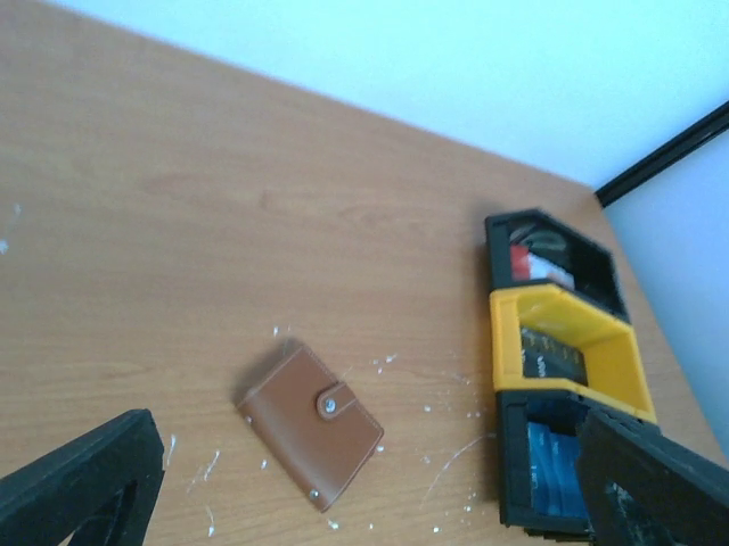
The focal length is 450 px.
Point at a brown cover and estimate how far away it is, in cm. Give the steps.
Position in the image: (322, 446)
Edges: (263, 378), (357, 471)
Size in the image = √((357 − 263)² + (471 − 378)²) = 132 px
Real size ≈ 10.4 cm
Distance from the camera = focal length × real size / size in the image = 450 × 10.4 / 132 = 35.5 cm
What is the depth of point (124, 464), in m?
0.087
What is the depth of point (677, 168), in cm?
79.9
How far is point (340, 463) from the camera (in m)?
0.342
